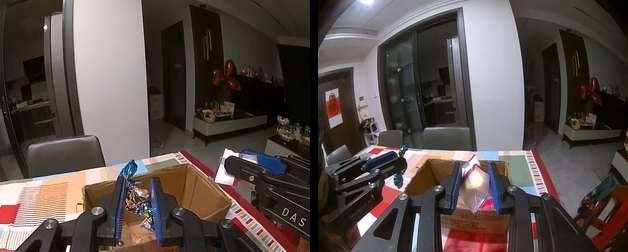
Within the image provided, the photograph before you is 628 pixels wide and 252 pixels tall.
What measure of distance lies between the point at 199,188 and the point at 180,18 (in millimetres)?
2953

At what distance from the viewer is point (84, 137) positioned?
25.11 inches

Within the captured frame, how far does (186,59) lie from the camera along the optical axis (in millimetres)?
2509

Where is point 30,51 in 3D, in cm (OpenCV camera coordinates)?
(-249.6, -167.2, 225.2)

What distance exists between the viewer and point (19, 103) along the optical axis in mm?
2484

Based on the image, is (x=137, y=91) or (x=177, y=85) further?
(x=177, y=85)

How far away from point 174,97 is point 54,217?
10.024 feet

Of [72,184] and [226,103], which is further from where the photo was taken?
[226,103]

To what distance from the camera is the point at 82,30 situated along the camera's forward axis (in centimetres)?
100.2

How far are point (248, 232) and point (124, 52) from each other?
1358 mm

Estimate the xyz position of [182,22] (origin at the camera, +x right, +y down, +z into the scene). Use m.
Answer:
(0.529, -1.822, 2.329)

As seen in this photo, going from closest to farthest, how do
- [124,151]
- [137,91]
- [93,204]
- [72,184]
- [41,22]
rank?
[93,204] → [72,184] → [137,91] → [124,151] → [41,22]

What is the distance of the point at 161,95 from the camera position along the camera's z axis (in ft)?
11.784

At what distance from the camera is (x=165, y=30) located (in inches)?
115.16

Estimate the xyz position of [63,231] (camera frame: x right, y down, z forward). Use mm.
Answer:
(-45, 52, 56)

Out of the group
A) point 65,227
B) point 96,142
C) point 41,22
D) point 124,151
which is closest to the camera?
point 65,227

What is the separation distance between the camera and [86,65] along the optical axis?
1106 mm

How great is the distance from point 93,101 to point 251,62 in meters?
3.322

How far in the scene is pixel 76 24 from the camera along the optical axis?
0.963m

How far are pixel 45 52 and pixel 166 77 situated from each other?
2595mm

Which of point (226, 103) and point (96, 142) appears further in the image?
point (226, 103)

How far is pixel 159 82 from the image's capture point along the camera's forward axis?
3.669m

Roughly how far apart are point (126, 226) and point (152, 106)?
3349 millimetres
